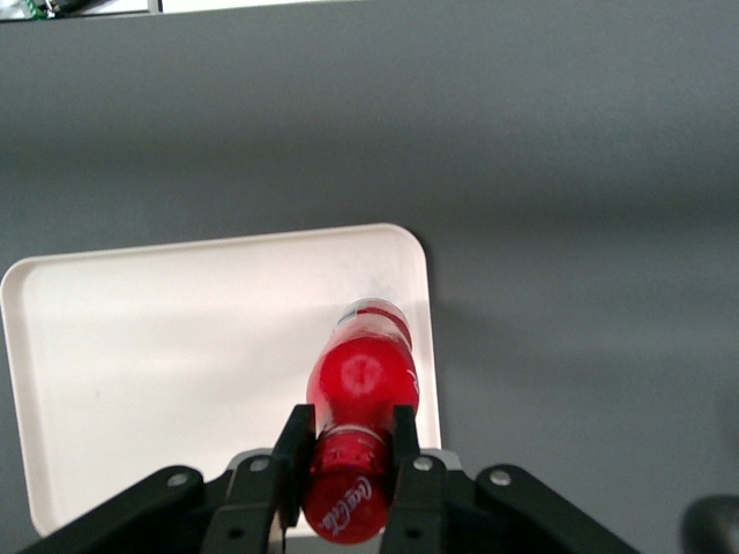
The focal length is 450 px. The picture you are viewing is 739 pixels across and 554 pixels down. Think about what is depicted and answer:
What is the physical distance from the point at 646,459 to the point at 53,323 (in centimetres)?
54.1

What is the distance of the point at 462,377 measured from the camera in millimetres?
386

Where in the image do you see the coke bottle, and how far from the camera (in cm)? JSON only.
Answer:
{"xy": [360, 381], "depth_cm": 17.1}

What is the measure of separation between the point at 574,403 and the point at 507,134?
237 mm

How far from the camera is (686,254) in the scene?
368mm

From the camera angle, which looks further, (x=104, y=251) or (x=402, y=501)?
(x=104, y=251)

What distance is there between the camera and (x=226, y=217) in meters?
0.385

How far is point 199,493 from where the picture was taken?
0.343ft

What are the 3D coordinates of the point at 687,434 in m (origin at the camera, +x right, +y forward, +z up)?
(0.270, 0.380, -0.136)

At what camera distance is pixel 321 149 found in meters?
0.376

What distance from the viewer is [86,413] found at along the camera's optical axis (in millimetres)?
405

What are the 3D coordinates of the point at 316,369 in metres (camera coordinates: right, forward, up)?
(-0.024, 0.184, -0.038)

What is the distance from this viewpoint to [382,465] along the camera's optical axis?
0.126m

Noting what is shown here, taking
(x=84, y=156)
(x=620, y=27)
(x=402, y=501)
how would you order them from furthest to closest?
(x=84, y=156), (x=620, y=27), (x=402, y=501)

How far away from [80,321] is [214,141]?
0.203 meters

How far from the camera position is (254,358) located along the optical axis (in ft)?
1.289

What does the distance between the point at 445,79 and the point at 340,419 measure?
0.311 meters

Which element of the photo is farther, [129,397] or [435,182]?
[129,397]
